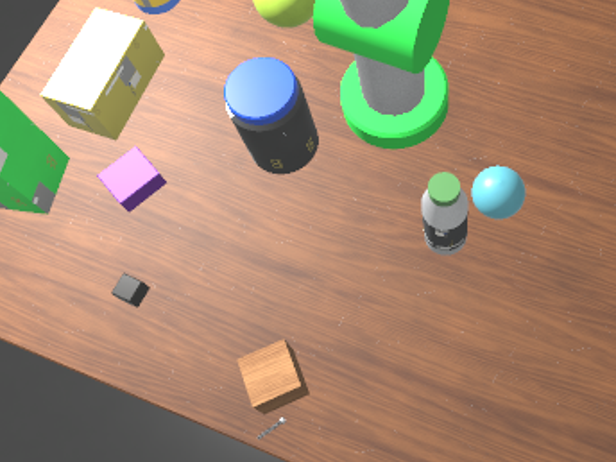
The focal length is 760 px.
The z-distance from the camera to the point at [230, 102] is seventy-seven centimetres.
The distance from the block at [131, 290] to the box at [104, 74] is twenty-five centimetres.
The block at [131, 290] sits eighty-three centimetres from the camera.
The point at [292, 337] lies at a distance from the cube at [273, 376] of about seven centimetres.
